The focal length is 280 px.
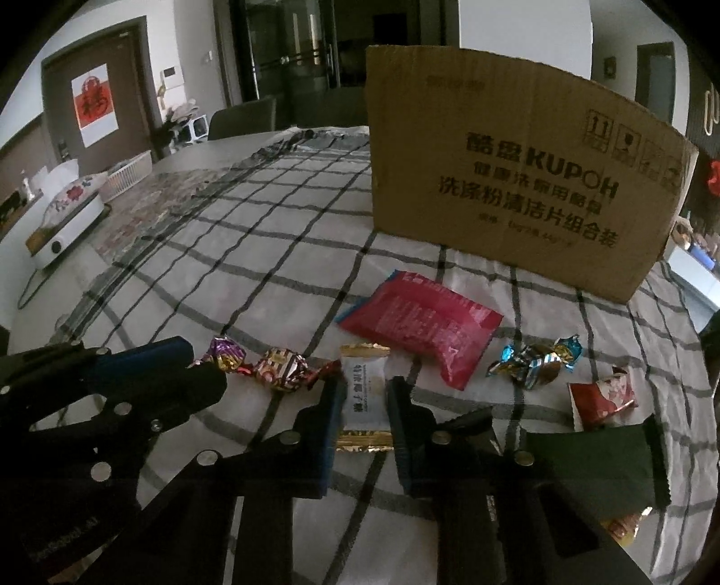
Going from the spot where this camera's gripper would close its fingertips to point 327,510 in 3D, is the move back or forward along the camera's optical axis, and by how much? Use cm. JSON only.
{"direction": "back", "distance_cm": 3.5}

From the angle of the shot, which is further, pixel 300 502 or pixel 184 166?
pixel 184 166

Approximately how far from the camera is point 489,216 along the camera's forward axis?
169 millimetres

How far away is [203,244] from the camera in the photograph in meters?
0.239

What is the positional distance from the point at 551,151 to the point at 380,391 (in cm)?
16.4

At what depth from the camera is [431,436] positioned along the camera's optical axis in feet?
0.256

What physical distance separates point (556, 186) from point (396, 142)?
107mm

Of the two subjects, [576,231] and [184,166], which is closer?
[576,231]

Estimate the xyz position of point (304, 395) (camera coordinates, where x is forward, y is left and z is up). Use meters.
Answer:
(0.133, 0.030, -0.043)

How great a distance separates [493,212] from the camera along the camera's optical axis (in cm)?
16.5

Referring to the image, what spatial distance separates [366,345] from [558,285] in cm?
15.7

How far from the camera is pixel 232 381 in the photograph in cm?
13.8

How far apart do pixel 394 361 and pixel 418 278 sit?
4.9 cm

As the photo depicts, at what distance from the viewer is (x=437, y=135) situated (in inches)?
5.62

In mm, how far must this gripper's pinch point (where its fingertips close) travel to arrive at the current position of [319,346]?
38

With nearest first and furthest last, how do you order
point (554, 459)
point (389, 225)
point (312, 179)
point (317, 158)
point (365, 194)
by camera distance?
1. point (554, 459)
2. point (389, 225)
3. point (365, 194)
4. point (312, 179)
5. point (317, 158)

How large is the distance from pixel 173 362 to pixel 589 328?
0.819 ft

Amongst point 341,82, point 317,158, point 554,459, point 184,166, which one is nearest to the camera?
point 554,459

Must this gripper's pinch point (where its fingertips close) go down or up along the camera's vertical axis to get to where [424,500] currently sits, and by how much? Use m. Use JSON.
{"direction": "down", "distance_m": 0.044}

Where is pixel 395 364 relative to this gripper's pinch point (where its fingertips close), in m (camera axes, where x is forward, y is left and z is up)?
(0.012, -0.015, 0.008)

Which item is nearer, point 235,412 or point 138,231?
point 235,412

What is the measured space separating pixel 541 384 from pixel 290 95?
1.950m

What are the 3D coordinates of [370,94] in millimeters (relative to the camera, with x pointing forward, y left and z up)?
(138, -4, 137)

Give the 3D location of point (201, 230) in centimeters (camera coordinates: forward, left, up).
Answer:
(26.1, 18.1, 8.8)

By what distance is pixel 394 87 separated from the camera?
12.8cm

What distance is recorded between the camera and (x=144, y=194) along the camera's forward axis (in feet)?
1.464

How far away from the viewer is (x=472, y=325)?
0.446 ft
